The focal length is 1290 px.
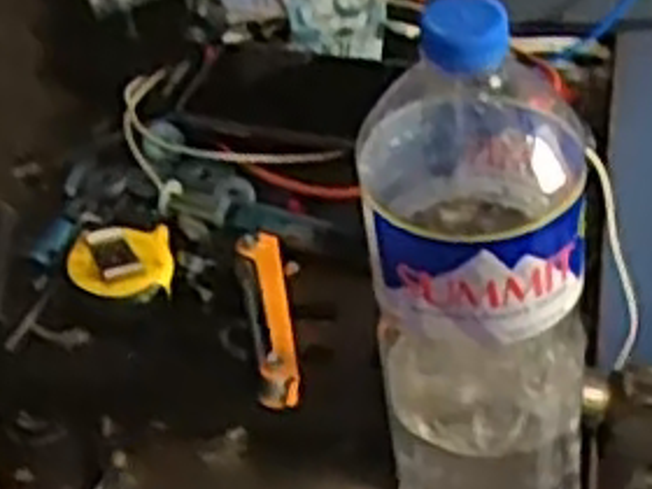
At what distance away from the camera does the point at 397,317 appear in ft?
1.71

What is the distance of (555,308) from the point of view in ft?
1.65

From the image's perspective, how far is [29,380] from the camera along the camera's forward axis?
2.342ft

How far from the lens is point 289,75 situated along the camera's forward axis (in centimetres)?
85.5

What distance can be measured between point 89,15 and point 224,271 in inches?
8.71

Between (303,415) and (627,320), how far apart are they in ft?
0.82

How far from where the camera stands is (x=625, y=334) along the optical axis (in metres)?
0.83

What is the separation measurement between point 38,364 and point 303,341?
147mm

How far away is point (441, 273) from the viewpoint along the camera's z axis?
48.4 cm

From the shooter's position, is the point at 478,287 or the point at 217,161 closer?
the point at 478,287

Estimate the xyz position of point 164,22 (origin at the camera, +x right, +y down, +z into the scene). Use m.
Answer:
(-0.103, -0.142, 0.840)

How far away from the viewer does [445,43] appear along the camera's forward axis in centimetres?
44.8

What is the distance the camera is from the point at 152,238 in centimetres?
72.5

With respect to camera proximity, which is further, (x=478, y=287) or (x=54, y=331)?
(x=54, y=331)

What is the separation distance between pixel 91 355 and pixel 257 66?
24.3cm

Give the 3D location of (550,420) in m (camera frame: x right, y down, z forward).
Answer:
(0.112, 0.088, 0.640)

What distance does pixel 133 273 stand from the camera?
2.334 feet

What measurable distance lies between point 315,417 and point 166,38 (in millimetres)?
288

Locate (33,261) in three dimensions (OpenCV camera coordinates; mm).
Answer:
(-165, 10, 747)

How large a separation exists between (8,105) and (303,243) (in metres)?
0.22
